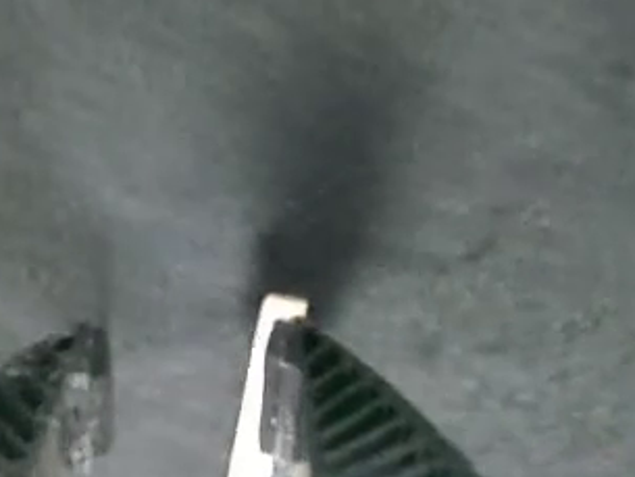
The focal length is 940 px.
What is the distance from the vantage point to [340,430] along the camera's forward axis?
0.106 m

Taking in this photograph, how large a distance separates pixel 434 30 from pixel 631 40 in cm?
2.2

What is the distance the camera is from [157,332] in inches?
4.86

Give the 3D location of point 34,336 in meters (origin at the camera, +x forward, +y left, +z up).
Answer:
(0.122, 0.037, -0.013)

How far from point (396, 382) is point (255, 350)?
20 millimetres

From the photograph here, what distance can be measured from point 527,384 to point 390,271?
0.027 meters

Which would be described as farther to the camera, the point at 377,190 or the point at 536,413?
the point at 536,413

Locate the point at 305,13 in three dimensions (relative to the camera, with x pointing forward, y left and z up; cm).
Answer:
(10.4, 0.1, 2.5)

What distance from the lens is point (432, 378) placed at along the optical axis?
0.131 m

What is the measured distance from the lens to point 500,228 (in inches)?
4.73

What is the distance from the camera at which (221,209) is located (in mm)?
115

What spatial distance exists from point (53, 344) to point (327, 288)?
0.036 m

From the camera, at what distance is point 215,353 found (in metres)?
0.126

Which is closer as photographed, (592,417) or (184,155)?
(184,155)

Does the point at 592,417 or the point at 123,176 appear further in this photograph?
the point at 592,417

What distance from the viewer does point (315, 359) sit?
117 mm

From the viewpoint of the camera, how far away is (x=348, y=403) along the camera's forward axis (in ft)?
0.361

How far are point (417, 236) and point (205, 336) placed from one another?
30mm

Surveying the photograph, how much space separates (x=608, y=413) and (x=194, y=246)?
62mm

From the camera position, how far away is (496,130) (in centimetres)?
11.3

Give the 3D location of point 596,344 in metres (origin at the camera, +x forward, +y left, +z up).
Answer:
(0.131, -0.036, -0.014)
